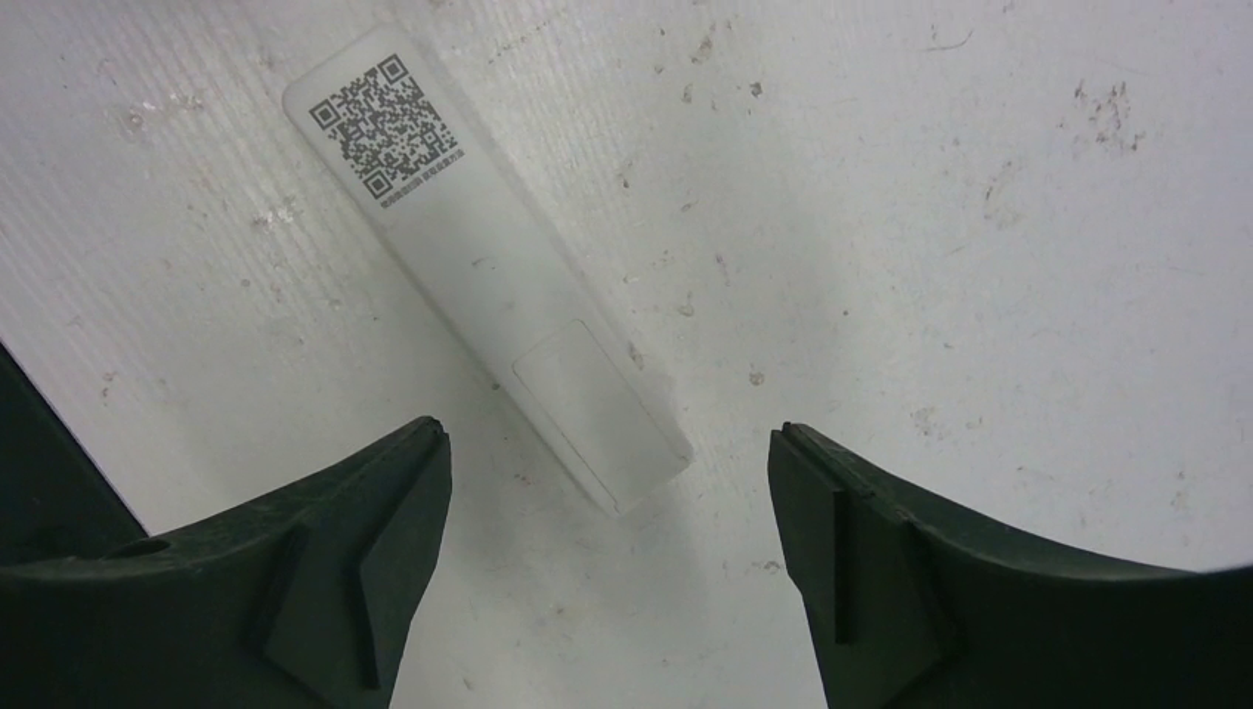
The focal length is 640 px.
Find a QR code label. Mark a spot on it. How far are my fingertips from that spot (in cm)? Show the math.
Where the fingertips would meet: at (608, 432), depth: about 14.9 cm
QR code label: at (376, 117), depth: about 15.6 cm
Ahead = object depth - fingertip depth = 15.6 - 14.9 = 0.7 cm
Right of the fingertips: about -5.7 cm
Down from the fingertips: about -7.6 cm
Straight-line distance = sqrt(ahead^2 + right^2 + down^2) = sqrt(0.7^2 + (-5.7)^2 + (-7.6)^2) = 9.5 cm
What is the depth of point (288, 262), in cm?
18.0
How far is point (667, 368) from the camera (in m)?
0.215
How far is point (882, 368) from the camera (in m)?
0.235
